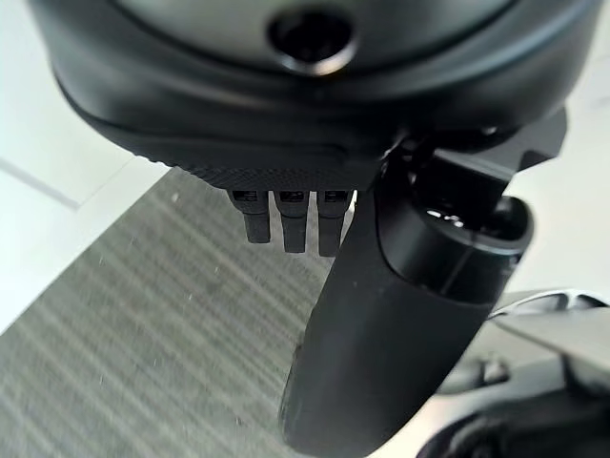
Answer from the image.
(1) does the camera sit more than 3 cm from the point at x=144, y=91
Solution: Yep.
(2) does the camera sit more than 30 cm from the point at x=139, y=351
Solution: Yep.
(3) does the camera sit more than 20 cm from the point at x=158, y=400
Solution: Yep.
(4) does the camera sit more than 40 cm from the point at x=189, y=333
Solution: Yep.
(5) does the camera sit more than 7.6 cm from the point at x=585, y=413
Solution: Yep.
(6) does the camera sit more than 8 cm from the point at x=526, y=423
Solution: Yep.
